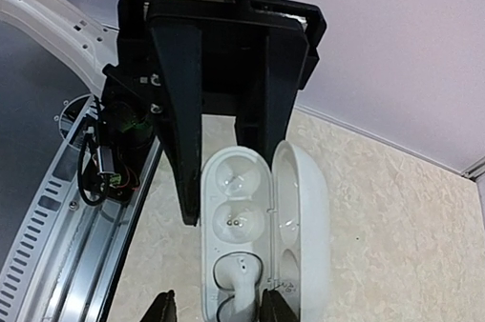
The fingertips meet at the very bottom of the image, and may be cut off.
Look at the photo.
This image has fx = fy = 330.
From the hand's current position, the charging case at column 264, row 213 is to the right.
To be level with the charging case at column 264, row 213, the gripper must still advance 20 millimeters.
